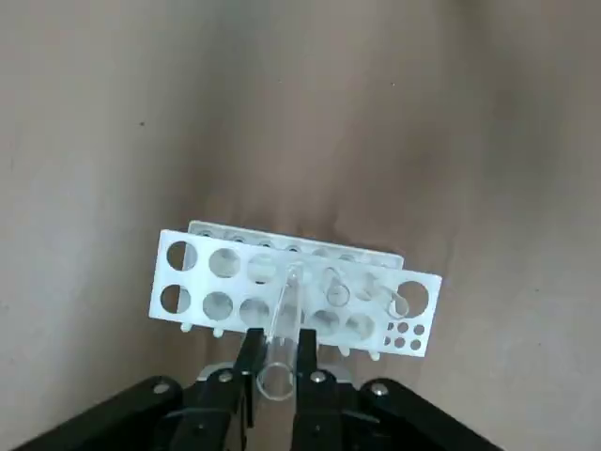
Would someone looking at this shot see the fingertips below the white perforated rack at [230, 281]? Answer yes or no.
Yes.

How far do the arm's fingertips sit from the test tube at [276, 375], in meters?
0.025 meters.

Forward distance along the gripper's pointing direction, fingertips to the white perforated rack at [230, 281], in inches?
4.7 inches.

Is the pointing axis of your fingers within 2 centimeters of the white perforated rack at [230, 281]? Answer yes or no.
No.

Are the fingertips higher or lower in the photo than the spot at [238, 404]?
Higher.

